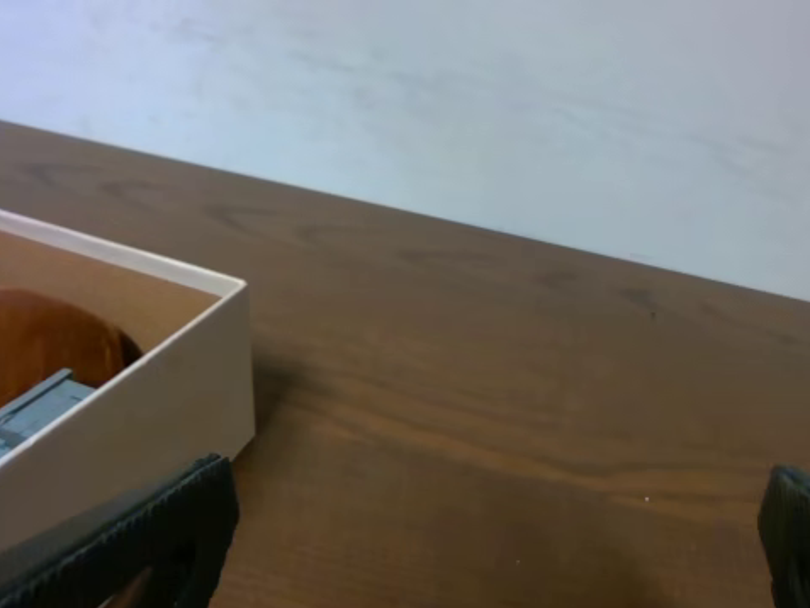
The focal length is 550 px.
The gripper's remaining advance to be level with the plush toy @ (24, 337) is 0.139 m.
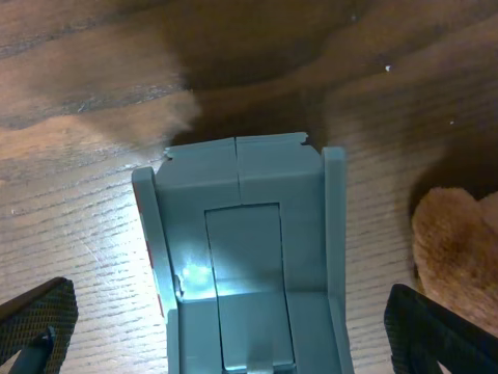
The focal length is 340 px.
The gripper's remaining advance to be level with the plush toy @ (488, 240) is 0.018 m.
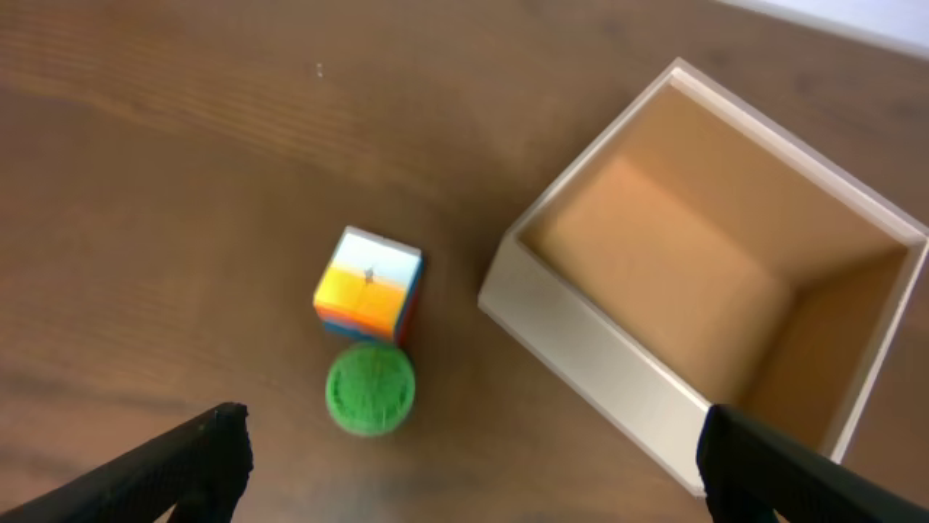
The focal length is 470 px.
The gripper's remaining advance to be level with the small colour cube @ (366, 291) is 0.166 m.
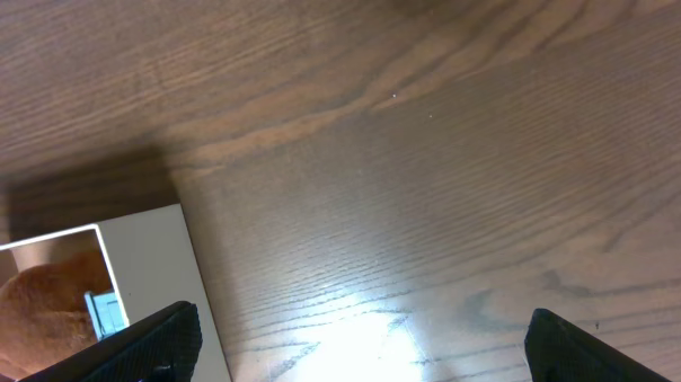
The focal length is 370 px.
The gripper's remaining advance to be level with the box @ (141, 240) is 0.176 m.
